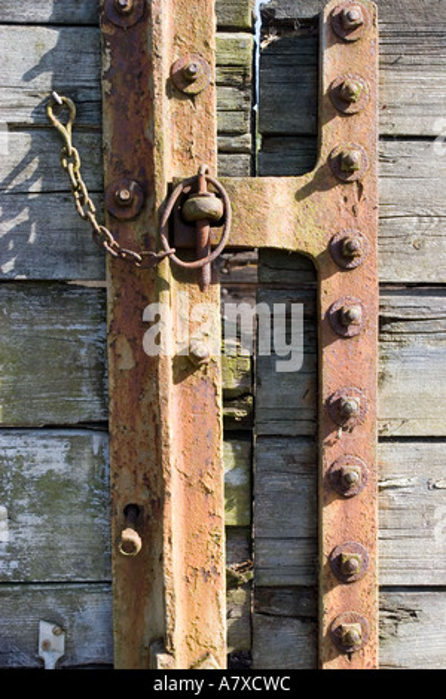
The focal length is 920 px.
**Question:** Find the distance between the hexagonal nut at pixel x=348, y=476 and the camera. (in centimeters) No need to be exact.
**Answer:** 108 centimetres

